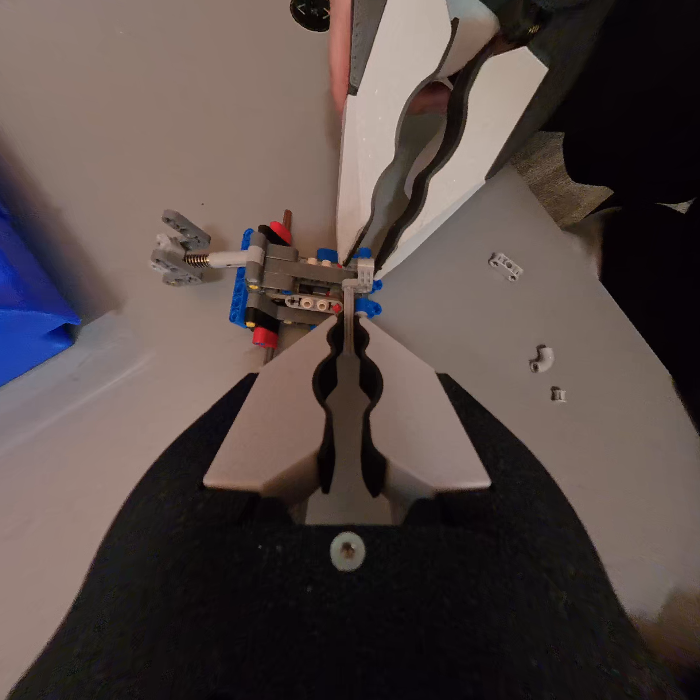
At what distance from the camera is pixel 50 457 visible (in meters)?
0.148

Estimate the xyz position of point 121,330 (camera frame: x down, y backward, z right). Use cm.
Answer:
(-1.1, -16.3, -12.7)

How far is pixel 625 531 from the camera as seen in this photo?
7.67 inches

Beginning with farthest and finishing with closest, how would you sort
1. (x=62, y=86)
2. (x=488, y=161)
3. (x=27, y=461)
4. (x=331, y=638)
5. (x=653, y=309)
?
(x=653, y=309)
(x=62, y=86)
(x=27, y=461)
(x=488, y=161)
(x=331, y=638)

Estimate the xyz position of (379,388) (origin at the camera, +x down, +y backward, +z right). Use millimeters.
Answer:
(12, -92, 9)

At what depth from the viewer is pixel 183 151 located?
7.32 inches

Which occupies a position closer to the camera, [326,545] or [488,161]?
[326,545]

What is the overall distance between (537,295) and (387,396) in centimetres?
18.5

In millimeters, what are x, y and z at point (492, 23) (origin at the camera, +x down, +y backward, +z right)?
(-127, -114, 55)

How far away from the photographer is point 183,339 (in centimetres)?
16.8

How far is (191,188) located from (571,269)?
10.71 inches

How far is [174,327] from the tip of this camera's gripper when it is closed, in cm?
10.2

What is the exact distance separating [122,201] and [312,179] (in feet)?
0.379

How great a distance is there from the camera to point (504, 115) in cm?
11.8

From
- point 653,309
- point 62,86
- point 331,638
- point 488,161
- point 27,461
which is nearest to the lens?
point 331,638

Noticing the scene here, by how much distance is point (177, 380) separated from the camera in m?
0.164

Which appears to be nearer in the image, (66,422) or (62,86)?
(66,422)

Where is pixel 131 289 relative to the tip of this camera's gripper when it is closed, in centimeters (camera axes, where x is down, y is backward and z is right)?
(-2.0, -1.5, -12.5)

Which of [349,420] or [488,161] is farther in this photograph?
[349,420]

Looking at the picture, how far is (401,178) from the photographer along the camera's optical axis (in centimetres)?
21.0

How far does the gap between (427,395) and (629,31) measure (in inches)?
11.12

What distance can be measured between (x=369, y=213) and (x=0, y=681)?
26.6 cm

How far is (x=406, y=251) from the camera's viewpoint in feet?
0.473

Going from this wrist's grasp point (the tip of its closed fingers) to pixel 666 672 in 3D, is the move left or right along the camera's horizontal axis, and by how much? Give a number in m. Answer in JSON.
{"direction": "right", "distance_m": 0.044}

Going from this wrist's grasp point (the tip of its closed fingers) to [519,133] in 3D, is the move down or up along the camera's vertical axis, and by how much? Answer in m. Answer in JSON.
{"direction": "up", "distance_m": 0.076}

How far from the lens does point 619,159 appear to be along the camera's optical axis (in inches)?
10.39

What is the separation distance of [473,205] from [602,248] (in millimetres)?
195
